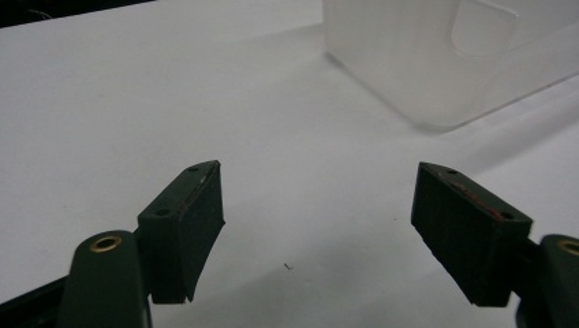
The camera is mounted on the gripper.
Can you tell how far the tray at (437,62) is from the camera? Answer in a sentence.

That's 14.7 centimeters.

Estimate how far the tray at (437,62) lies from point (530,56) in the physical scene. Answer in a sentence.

I get 5.3 centimeters.

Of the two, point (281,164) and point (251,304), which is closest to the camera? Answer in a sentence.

Point (251,304) sits closer.

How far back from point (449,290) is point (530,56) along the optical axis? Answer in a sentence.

Point (530,56) is 3.8 centimeters farther back.

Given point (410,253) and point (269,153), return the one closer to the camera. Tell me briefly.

Should be point (410,253).

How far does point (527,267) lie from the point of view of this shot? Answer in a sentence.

I'd say 6.3 centimeters.

